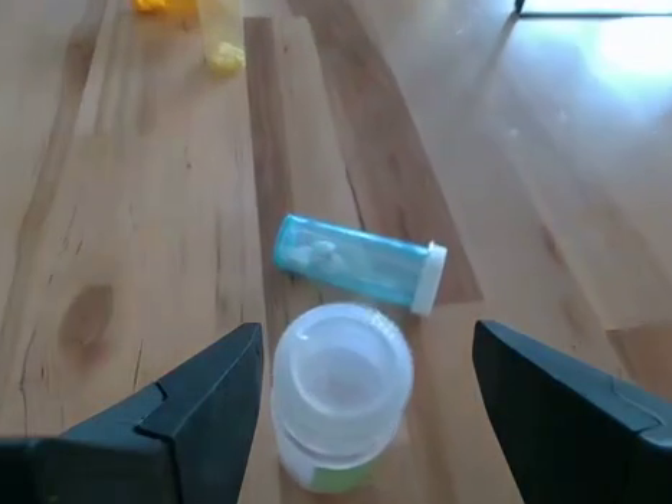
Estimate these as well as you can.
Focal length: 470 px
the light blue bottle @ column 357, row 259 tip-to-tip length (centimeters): 6.4
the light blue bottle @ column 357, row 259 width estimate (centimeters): 2.3
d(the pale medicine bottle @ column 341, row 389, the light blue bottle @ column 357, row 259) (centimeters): 8.1
